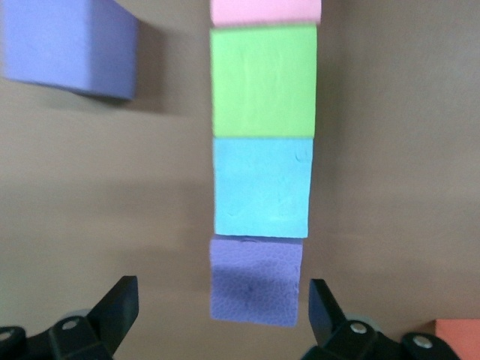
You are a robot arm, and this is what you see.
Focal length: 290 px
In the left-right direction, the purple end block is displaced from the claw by 1.9 centimetres right.
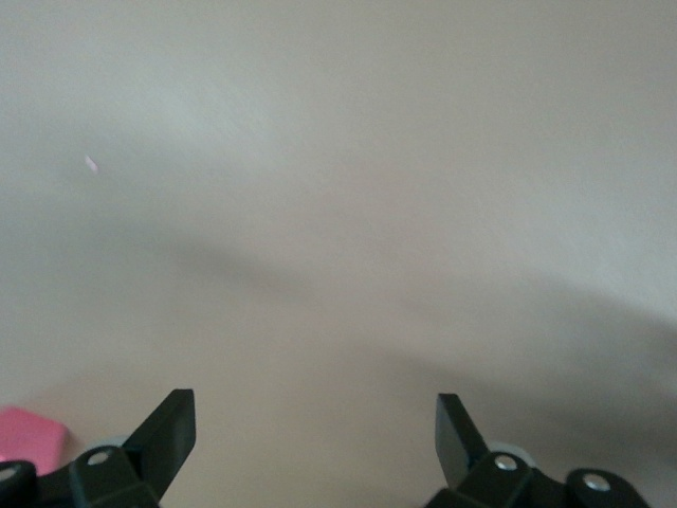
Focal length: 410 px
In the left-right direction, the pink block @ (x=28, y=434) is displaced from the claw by 27.9 centimetres left.
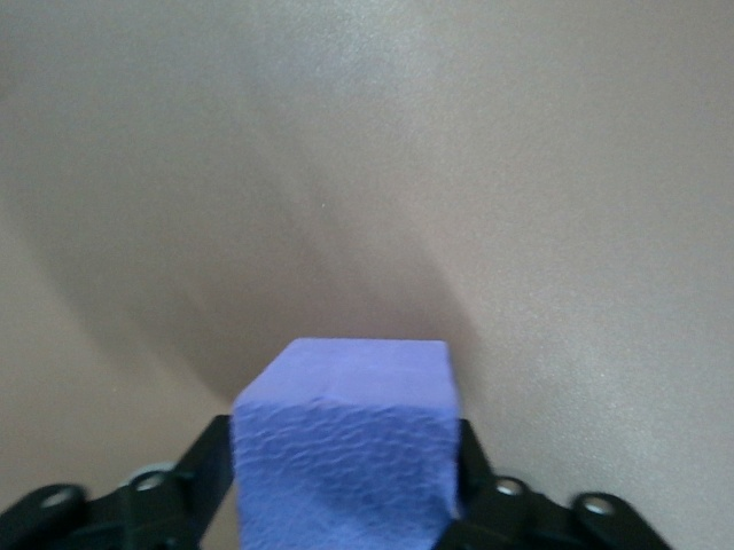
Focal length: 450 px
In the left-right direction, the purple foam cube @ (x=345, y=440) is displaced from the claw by 0.4 centimetres right.
